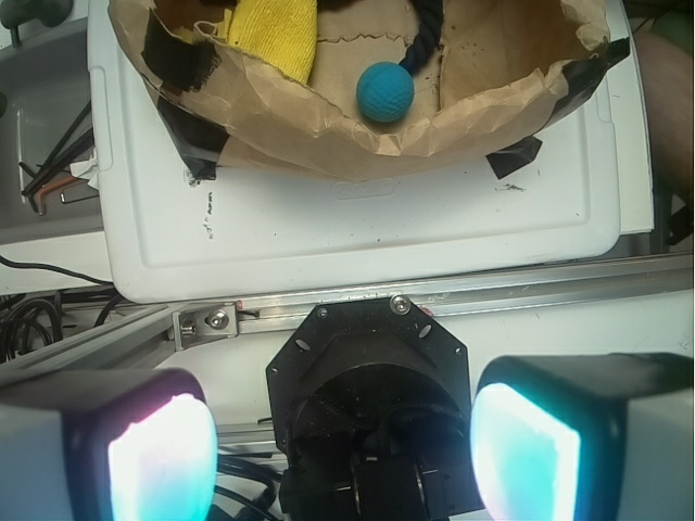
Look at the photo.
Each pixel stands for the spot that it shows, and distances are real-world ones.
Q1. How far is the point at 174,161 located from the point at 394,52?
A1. 18.4 cm.

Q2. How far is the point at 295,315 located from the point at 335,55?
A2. 19.7 cm.

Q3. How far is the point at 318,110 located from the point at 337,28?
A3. 15.5 cm.

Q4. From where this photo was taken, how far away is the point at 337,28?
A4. 25.9 cm.

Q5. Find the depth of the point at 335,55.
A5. 26.1 cm.

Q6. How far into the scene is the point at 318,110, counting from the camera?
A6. 15.1 cm.

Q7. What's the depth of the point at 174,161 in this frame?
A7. 26.8 cm.

